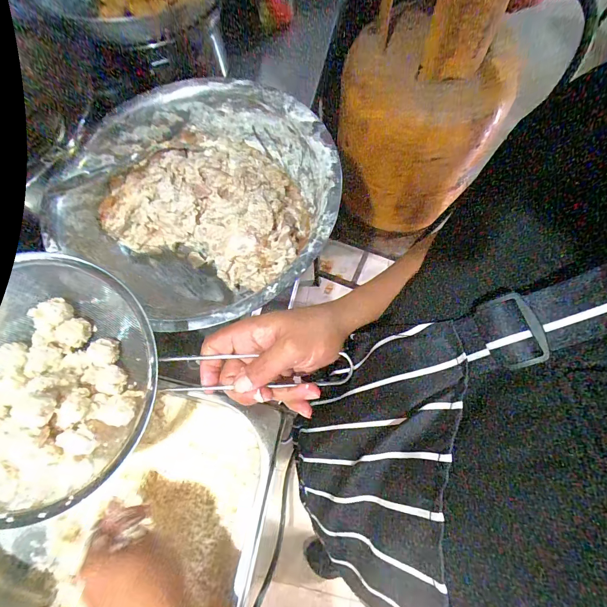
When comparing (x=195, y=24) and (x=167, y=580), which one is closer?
(x=167, y=580)

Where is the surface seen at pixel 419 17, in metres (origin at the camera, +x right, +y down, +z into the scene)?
(0.103, -0.254, 0.290)

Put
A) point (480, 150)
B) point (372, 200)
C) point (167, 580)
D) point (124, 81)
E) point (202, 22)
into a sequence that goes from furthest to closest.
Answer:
point (372, 200), point (480, 150), point (202, 22), point (124, 81), point (167, 580)

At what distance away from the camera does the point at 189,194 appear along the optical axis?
1.431 ft

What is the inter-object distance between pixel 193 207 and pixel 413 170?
0.394m

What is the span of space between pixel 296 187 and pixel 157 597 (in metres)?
0.464

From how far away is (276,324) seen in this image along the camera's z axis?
26.1cm

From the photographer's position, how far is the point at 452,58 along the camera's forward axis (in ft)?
1.326

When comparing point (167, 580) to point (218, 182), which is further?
point (218, 182)

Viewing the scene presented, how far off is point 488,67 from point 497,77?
0.043 meters

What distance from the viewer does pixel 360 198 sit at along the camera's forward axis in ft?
2.261

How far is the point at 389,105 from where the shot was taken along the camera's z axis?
45.0cm

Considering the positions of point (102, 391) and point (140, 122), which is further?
point (140, 122)

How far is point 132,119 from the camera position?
0.453 meters

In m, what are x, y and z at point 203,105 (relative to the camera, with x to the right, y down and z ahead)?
(-0.141, -0.280, 0.464)

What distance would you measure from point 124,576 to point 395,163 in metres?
0.634

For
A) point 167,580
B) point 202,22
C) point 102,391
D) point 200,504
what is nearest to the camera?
point 167,580

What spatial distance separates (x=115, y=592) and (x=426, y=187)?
70.0 cm

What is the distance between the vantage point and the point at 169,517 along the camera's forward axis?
12.52 inches

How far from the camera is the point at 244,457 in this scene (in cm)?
34.1

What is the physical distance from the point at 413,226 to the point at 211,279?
1.634ft

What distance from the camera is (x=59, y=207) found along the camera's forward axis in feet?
1.293

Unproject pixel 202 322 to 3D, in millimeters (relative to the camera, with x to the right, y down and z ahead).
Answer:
(-102, 19, 330)
